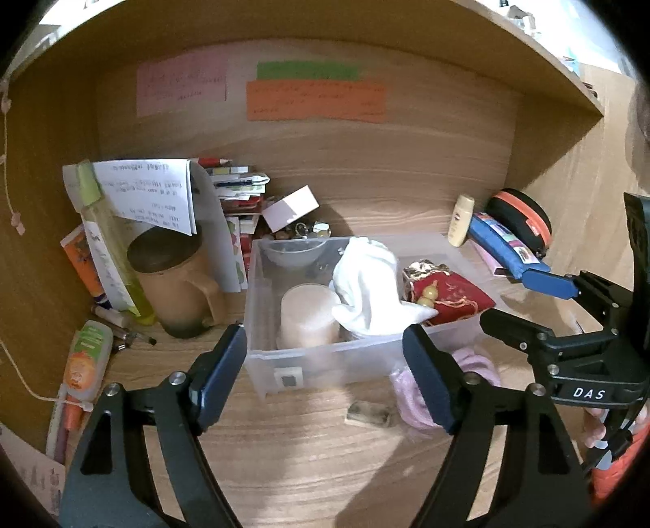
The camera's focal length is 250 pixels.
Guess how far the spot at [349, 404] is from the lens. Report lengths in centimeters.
20.6 centimeters.

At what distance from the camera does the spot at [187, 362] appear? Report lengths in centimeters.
22.8 centimeters.

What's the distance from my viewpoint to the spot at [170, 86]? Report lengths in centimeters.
23.9 centimeters.

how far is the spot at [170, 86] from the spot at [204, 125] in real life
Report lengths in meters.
0.090 meters.

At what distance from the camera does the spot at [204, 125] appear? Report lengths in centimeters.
29.0 centimeters.

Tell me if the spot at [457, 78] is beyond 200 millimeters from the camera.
Yes.

